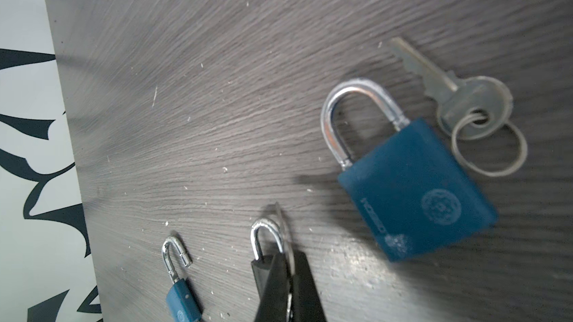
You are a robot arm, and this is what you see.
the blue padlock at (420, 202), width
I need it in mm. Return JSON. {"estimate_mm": 35}
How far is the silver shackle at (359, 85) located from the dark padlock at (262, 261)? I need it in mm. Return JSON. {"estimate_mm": 107}
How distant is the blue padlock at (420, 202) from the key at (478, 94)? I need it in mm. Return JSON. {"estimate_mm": 36}
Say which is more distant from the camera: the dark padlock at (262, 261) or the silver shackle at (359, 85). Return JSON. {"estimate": "dark padlock"}
